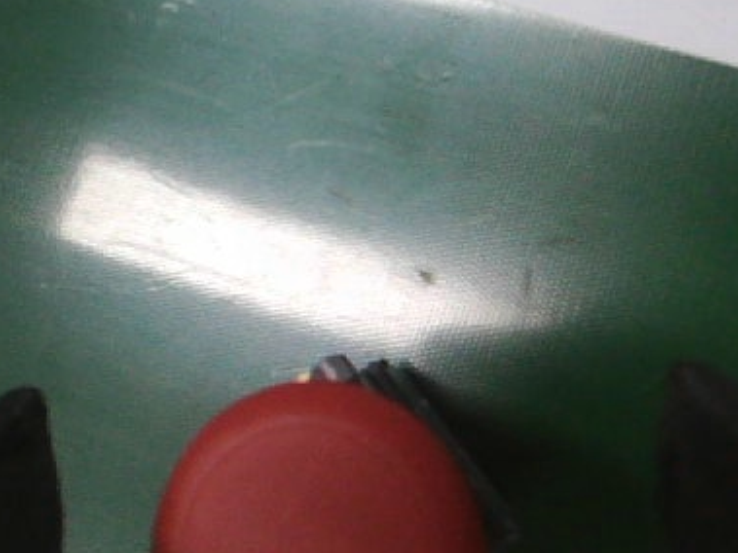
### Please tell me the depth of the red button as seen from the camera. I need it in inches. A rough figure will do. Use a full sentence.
The z-distance from the camera to the red button is 4 inches.

